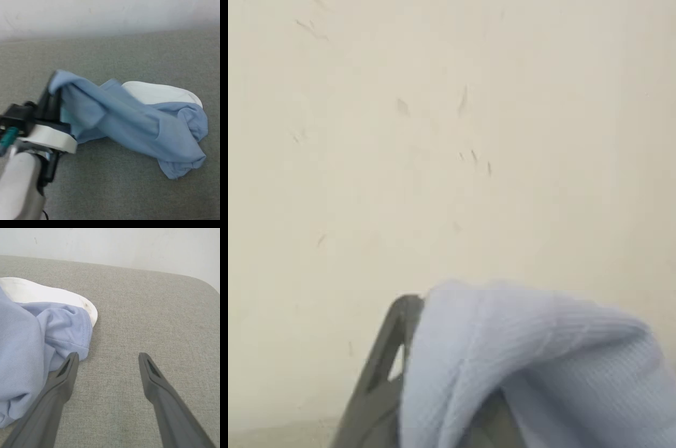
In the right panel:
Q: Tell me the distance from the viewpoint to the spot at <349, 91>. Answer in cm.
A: 50.2 cm
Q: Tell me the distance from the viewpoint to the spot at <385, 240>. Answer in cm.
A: 55.0 cm
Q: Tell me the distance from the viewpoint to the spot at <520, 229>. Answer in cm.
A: 59.6 cm
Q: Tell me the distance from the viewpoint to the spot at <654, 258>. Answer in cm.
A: 66.4 cm
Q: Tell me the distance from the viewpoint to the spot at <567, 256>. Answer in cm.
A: 62.3 cm
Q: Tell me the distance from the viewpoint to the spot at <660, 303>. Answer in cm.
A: 68.8 cm
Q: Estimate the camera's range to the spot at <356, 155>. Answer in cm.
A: 51.9 cm
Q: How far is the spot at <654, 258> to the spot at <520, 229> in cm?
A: 19.4 cm
